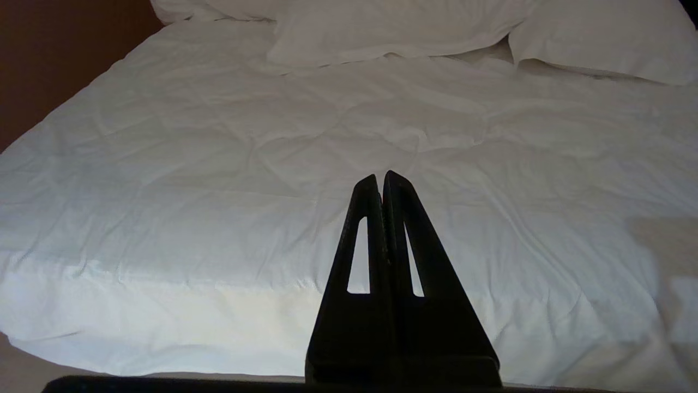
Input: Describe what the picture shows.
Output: A black two-fingered gripper points towards a bed with wrinkled white bedding and white pillows at the far end, beside a brown surface on the left.
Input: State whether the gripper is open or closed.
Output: The gripper is closed, or very nearly so, with its fingertips close together.
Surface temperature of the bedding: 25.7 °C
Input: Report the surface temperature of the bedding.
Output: The surface temperature of the bedding is 25.7 °C.
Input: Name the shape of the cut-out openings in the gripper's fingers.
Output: Long, narrow, tapered slots
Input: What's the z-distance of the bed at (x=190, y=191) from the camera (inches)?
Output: 23 in
